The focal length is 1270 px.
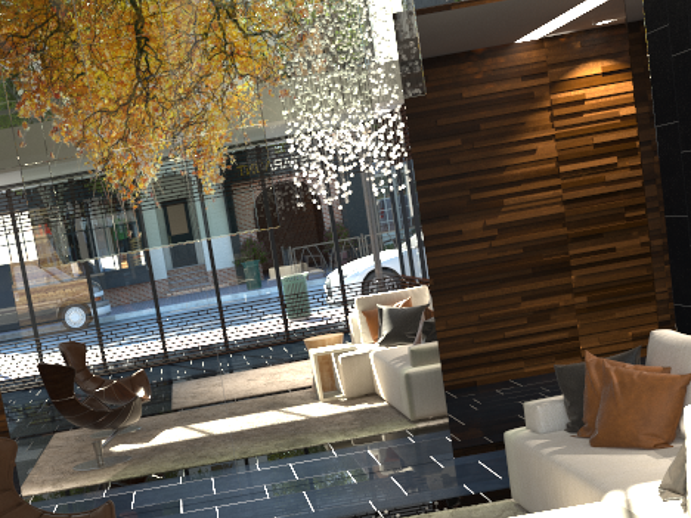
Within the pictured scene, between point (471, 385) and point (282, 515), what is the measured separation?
421 centimetres

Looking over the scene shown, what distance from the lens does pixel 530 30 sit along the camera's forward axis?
10.6 m

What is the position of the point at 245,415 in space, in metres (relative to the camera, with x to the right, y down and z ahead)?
(-0.63, 1.00, 8.13)

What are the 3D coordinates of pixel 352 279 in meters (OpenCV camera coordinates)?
(0.04, 0.14, 8.20)

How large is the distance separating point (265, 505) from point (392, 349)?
1316 mm

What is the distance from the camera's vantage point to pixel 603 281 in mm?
11427

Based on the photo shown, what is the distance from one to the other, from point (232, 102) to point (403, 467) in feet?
8.68

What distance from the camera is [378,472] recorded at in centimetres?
821

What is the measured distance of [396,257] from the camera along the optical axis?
8236 mm

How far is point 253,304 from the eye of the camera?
812cm

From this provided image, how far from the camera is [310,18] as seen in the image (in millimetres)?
7222

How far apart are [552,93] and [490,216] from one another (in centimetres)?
112

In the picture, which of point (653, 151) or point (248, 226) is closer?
point (248, 226)

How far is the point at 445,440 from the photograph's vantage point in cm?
830

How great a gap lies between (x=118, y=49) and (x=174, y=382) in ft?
7.04

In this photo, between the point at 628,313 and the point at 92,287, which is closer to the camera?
the point at 92,287

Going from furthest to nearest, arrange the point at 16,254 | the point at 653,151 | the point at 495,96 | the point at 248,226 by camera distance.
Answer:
the point at 495,96, the point at 653,151, the point at 16,254, the point at 248,226

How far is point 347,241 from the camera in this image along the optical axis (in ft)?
26.9

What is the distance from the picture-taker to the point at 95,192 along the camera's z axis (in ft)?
23.2

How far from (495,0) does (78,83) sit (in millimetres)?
2863

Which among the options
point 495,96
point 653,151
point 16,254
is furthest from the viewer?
point 495,96

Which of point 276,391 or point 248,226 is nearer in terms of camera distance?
point 248,226

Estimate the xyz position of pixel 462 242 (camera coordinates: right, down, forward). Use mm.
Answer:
(994, -114, 11284)
